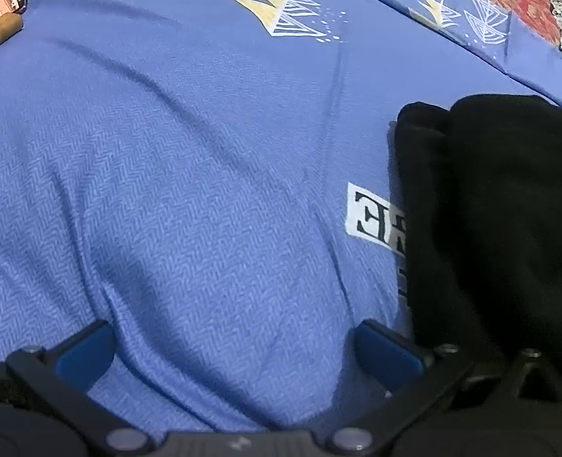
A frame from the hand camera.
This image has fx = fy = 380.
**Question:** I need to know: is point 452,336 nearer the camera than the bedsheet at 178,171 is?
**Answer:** yes

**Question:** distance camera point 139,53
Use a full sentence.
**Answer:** The distance from the camera to point 139,53 is 203 millimetres.

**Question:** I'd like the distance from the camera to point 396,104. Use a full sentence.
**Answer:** In camera coordinates, point 396,104 has a depth of 267 millimetres.

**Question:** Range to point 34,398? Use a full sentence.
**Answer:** From the lens, point 34,398 is about 66 millimetres away.

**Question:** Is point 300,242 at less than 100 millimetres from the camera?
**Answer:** no

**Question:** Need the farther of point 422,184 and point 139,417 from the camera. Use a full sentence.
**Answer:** Measured from the camera, the farther of point 422,184 and point 139,417 is point 422,184.

